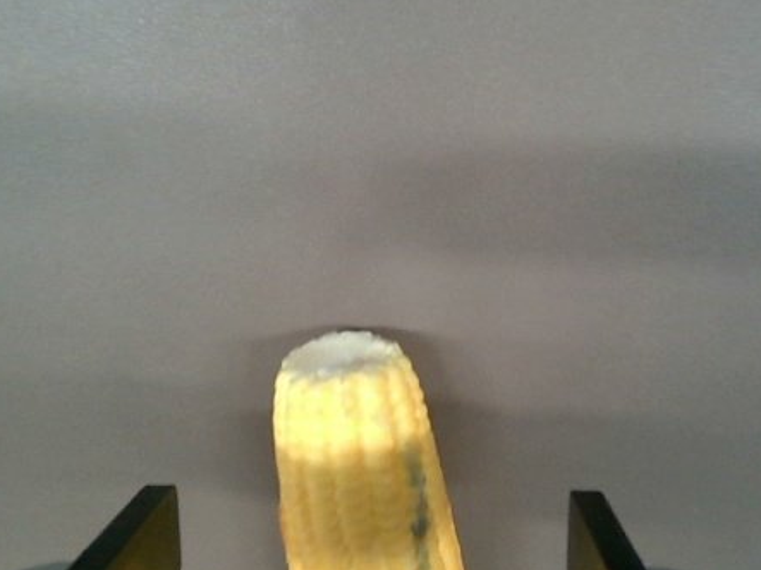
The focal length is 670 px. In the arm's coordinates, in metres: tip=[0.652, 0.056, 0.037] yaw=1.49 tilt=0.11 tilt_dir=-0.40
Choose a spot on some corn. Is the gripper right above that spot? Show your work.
Corn: at (365, 521)
Going straight down, the gripper lands at: (379, 505)
Gap right in the image ≈ -0.003 m
Gap up in the image ≈ 0.002 m
Image right, in the arm's axes = (cos(yaw), sin(yaw)) = (cos(1.49), sin(1.49)) = (0.081, 0.997)
Image up, in the arm's axes = (-sin(yaw), cos(yaw)) = (-0.997, 0.081)
Move = gap right × image right + gap up × image up = -0.003 × (0.081, 0.997) + 0.002 × (-0.997, 0.081) = (-0.002, -0.003) m
New position = tip + move = (0.652, 0.056) + (-0.002, -0.003) = (0.650, 0.053) m
Distance to move = √((-0.002)² + (-0.003)²) = 0.004 m
Lined up (within 0.02 m)? 0.004 < 0.02, so yes
